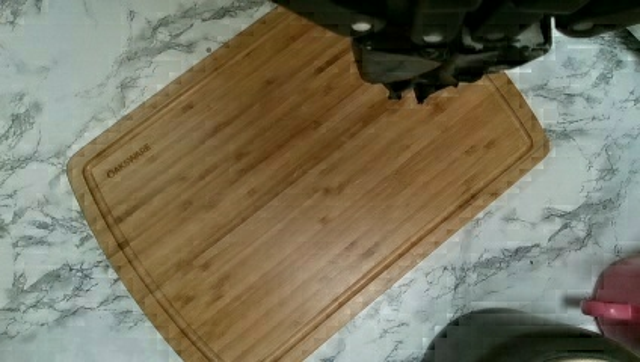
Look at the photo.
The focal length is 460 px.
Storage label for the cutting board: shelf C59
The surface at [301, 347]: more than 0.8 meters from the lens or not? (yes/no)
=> No.
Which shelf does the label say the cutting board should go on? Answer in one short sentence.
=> The cutting board should go on shelf C59.
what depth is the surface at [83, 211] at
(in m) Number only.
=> 0.459
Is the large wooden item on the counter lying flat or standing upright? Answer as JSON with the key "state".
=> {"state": "flat"}
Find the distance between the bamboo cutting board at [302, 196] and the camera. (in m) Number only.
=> 0.454
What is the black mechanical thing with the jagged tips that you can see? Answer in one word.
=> Gripper
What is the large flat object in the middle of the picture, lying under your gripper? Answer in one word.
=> Board
